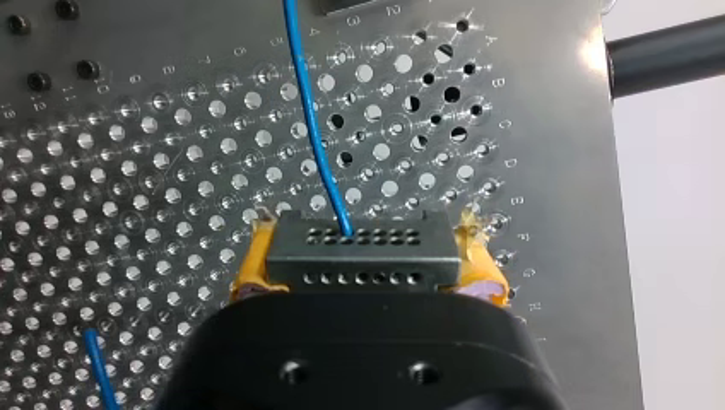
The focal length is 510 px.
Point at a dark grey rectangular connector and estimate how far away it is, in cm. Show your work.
Pixel: (399, 255)
Endpoints: (269, 251), (457, 251)
Span in pixels = 457 - 269 = 188 px
Real span ≈ 4.2 cm
Depth = focal length * real span / span in pixels = 510 * 4.2 / 188 = 11.4 cm
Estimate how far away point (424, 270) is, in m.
0.113
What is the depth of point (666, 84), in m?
0.266
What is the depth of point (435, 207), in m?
0.271
